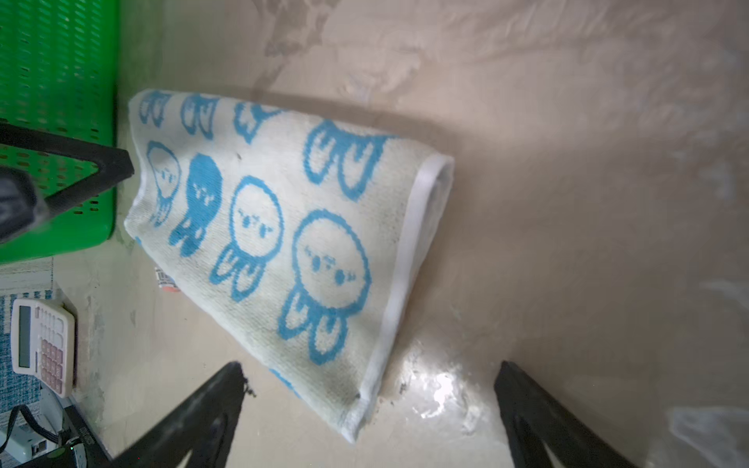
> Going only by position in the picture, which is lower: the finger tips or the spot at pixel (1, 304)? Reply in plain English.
The finger tips are lower in the picture.
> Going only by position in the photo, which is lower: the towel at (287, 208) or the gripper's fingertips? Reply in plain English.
In the photo, the gripper's fingertips appear lower than the towel at (287, 208).
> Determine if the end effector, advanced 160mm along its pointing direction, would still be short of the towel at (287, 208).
no
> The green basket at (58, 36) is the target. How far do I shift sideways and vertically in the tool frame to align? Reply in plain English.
It's 300mm to the left and 131mm up.
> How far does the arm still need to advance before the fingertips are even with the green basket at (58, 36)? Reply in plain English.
I'd say 250mm.
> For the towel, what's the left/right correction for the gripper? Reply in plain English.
From here, 41mm to the left.
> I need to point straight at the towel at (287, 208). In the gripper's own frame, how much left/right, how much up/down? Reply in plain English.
Move the gripper 41mm to the left and 36mm up.
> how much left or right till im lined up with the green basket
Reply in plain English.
Around 300mm to the left.
